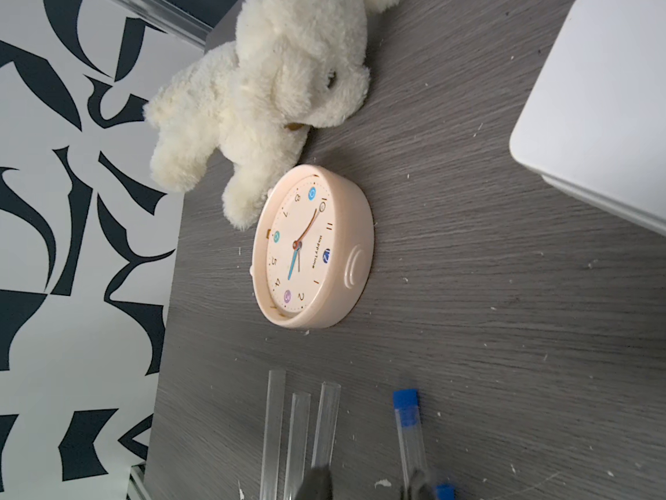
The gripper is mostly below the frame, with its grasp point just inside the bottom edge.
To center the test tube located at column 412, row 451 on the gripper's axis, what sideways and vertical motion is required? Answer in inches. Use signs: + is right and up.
[0.7, -4.4]

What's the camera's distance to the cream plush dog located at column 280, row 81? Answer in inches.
10.4

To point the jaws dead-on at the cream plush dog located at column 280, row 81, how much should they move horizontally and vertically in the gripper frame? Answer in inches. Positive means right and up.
[-2.7, 2.9]

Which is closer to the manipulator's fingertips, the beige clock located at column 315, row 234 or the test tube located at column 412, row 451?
test tube

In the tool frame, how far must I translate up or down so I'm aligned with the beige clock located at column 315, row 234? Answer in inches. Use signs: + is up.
-1.0

